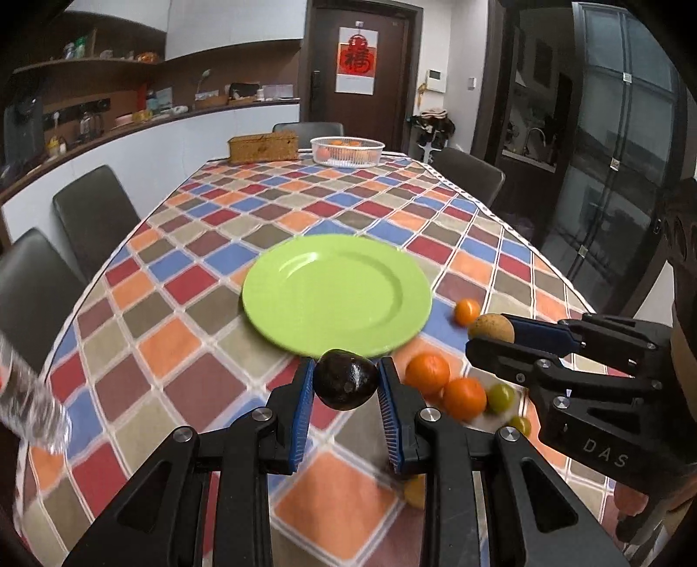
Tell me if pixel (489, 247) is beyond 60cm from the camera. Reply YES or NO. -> NO
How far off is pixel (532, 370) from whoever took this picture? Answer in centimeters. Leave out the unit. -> 9.7
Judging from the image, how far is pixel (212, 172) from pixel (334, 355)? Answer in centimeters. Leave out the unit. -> 91.7
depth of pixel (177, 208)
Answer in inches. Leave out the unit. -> 20.8
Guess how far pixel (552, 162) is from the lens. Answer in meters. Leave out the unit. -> 2.118
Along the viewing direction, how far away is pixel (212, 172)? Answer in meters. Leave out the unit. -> 0.772
